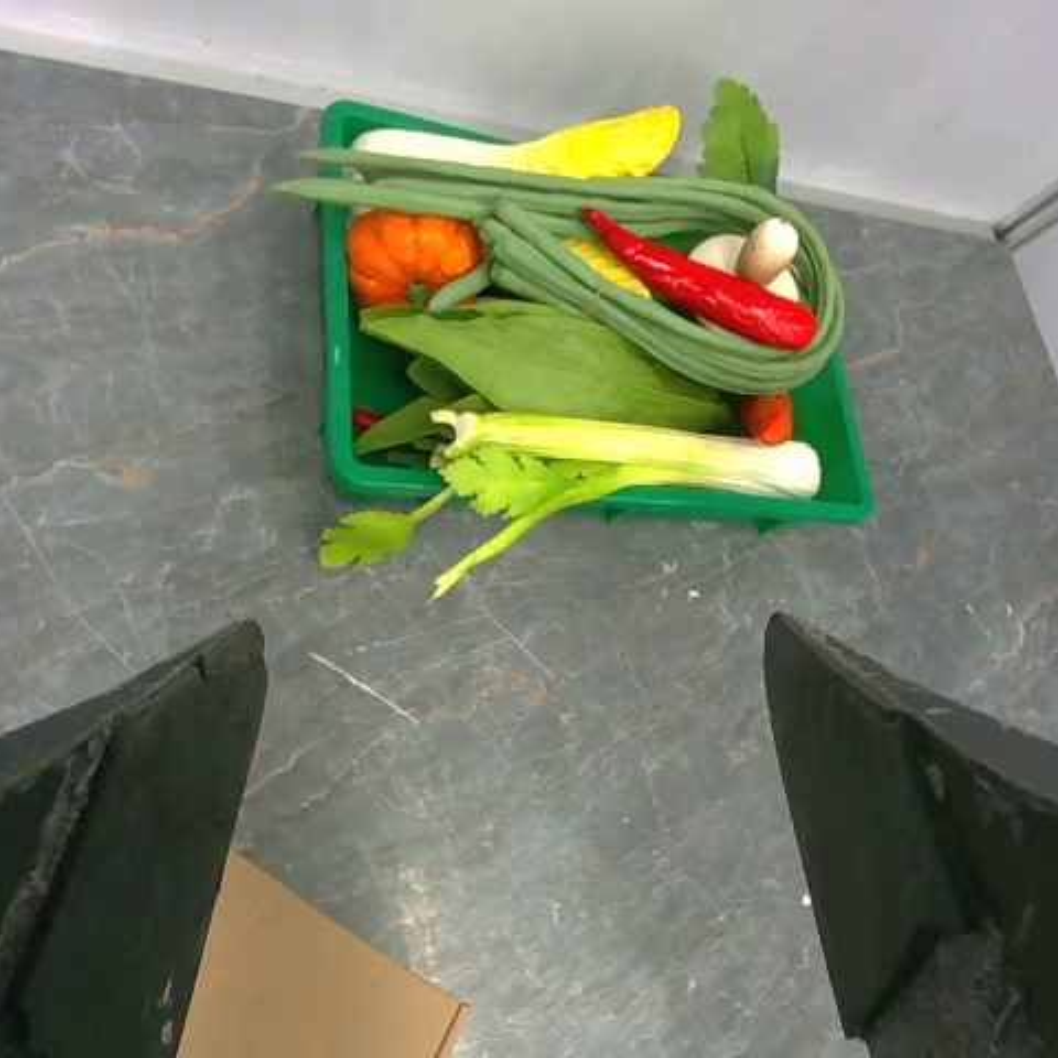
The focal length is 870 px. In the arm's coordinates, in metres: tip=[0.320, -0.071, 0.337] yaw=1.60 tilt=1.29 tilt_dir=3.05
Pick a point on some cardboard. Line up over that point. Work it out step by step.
Cardboard: pixel (294, 986)
Spot straight below the gripper: (259, 810)
Gap right in the picture ≈ 0.015 m
Gap up in the picture ≈ -0.075 m
Picture right, in the arm's axes = (cos(yaw), sin(yaw)) = (cos(1.60), sin(1.60)) = (-0.029, 1.000)
Picture up, in the arm's axes = (-sin(yaw), cos(yaw)) = (-1.000, -0.029)
Move = gap right · picture right + gap up · picture up = 0.015 · (-0.029, 1.000) + (-0.075) · (-1.000, -0.029) = (0.075, 0.017) m
New position = tip + move = (0.320, -0.071) + (0.075, 0.017) = (0.395, -0.054) m
Distance to move = √(0.075² + 0.017²) = 0.077 m
Lined up already (within 0.02 m)? 0.077 ≥ 0.02, so no
